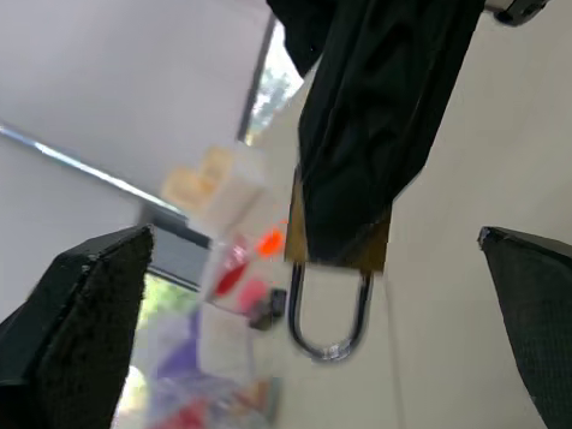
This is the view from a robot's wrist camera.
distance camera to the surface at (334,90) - 9.2 cm
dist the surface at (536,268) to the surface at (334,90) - 4.8 cm
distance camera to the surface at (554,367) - 7.9 cm
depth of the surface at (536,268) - 8.0 cm
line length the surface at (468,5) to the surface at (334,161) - 3.9 cm
